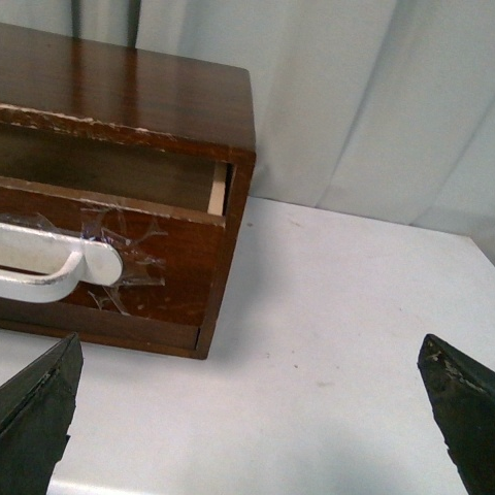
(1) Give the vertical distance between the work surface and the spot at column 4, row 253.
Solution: 6.3in
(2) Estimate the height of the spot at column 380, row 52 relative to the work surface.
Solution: 9.9in
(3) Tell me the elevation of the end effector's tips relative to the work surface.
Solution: 9.3in
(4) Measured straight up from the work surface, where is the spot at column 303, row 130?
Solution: 5.4in
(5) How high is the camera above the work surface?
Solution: 12.2in
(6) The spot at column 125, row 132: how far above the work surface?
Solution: 8.3in
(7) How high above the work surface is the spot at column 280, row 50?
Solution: 9.2in
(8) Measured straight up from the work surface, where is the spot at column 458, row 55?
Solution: 10.5in
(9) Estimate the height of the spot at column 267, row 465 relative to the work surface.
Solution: 0.0in
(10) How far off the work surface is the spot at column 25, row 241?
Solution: 6.6in
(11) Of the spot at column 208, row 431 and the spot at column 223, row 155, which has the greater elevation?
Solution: The spot at column 223, row 155
